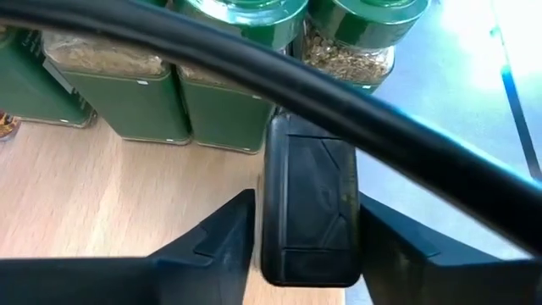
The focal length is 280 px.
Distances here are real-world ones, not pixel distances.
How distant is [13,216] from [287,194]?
15.3 centimetres

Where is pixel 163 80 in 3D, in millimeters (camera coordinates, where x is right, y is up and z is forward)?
(-41, 27, 102)

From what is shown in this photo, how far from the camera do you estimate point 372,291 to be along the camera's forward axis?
0.272 ft

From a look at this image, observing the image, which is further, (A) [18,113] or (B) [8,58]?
(A) [18,113]

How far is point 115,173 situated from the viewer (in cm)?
15.8

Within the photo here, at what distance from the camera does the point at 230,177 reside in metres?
0.169

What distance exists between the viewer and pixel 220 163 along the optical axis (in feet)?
0.561

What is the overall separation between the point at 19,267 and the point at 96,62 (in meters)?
0.081

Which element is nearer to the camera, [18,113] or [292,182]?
[292,182]

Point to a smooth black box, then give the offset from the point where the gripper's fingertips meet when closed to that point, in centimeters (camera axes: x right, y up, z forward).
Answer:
(309,207), offset (0.0, 0.2, -2.6)

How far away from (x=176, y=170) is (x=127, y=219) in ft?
0.122

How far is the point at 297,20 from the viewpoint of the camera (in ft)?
0.280

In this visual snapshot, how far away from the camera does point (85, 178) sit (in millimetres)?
155

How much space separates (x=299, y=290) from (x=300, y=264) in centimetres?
8.8

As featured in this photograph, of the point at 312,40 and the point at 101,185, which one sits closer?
the point at 312,40

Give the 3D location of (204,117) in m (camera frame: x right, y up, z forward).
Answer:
(-0.033, 0.017, 0.127)

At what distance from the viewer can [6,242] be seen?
0.138 meters

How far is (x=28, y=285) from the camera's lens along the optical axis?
0.035 meters
